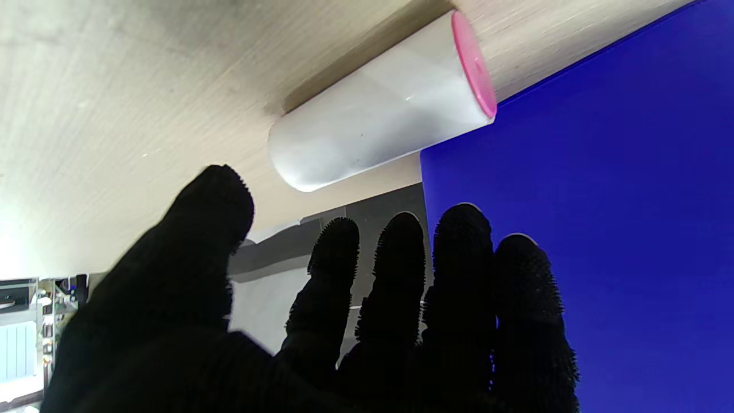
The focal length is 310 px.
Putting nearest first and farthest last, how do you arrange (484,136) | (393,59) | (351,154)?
(393,59) → (351,154) → (484,136)

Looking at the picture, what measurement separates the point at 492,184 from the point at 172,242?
189 mm

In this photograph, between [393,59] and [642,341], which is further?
[642,341]

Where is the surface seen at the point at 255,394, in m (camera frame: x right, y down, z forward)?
(-0.016, 0.028, 0.048)

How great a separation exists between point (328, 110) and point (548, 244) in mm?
139

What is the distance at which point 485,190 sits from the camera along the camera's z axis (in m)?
0.207

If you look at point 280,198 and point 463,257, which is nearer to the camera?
point 463,257

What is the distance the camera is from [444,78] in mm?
105

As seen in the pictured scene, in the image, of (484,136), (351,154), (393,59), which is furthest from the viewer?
(484,136)

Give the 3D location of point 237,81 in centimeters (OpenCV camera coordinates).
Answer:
(-5.4, -5.9, 13.9)

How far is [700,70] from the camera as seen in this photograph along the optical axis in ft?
0.420

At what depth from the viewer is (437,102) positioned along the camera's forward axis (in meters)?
0.110

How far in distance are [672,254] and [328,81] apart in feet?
0.562

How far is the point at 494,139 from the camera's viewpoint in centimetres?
20.3

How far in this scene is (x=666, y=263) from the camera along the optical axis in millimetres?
135

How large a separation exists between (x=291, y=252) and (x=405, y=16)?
556 millimetres

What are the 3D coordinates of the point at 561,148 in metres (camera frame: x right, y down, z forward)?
(0.111, -0.036, 0.170)

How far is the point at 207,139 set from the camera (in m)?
0.187

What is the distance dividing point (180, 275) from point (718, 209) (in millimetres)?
191

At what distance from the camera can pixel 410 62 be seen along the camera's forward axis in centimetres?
11.0

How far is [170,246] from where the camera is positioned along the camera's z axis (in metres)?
0.065

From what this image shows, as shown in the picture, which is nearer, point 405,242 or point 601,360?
point 405,242

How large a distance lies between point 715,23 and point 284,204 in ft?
1.145
